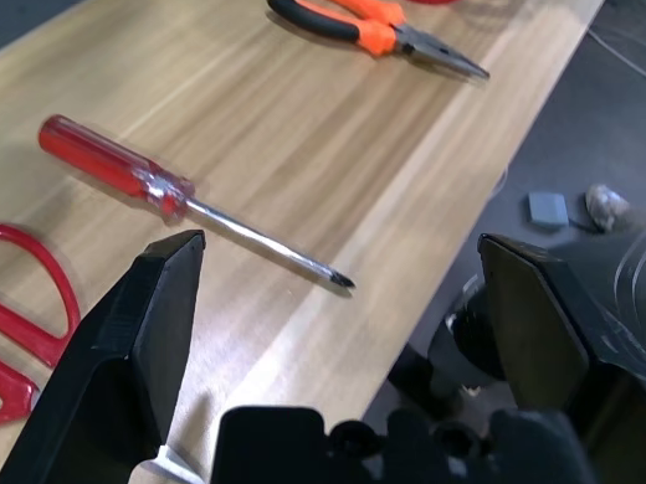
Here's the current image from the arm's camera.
Is point (x=497, y=14) nearer than 49 cm to the camera or not?
yes
Identify the one closer to the camera: point (x=522, y=6) or point (x=553, y=231).
Point (x=522, y=6) is closer.
Who's closer to the camera, point (x=462, y=385) or point (x=450, y=195)?
That's point (x=450, y=195).
